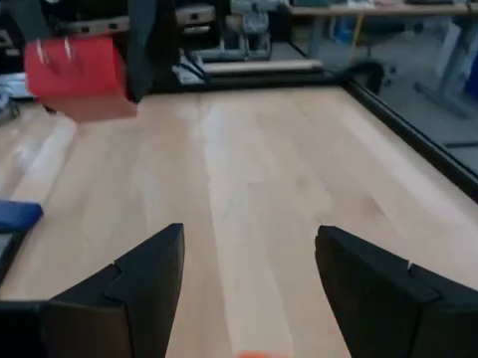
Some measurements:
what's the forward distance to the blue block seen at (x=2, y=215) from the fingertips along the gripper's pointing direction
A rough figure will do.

20 cm

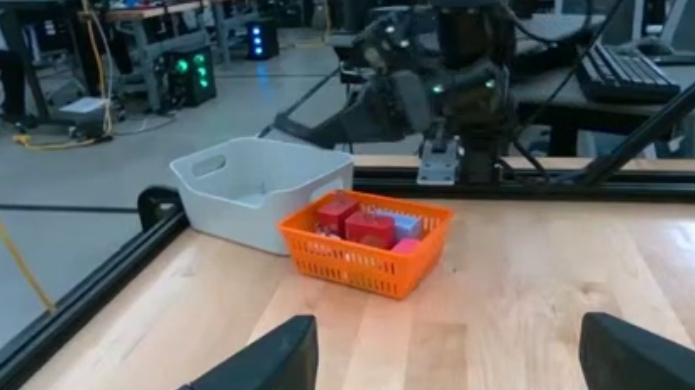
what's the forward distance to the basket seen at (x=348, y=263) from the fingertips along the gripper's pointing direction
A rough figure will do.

39 cm

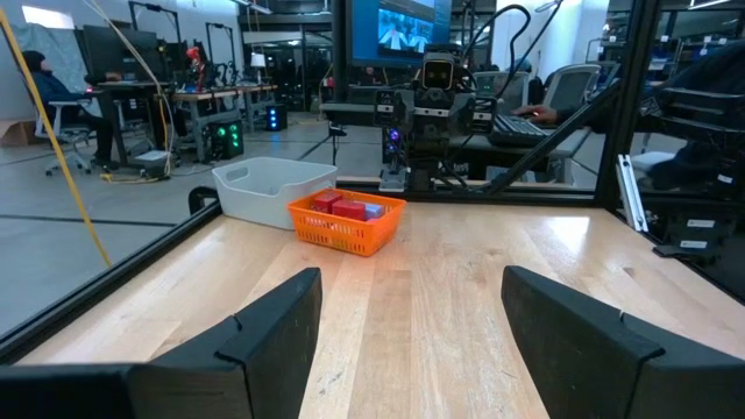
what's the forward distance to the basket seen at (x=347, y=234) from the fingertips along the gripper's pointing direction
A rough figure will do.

39 cm

